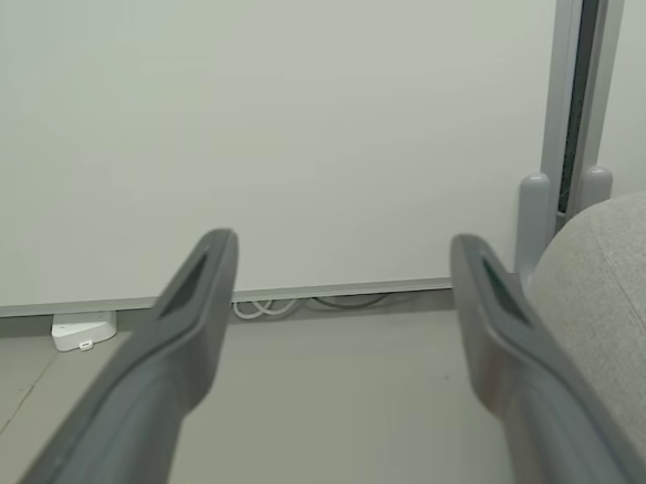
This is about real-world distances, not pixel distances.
point-to-point distance point 249,355–point 174,33 ... 46.5 cm
farthest of point 284,212 and point 174,33 ... point 284,212
depth order point 330,451 vs point 249,355 - farther ... point 249,355
nearer the camera, point 575,186 or point 510,334 ... point 510,334
direct distance point 284,212–point 269,356 ... 22.5 cm
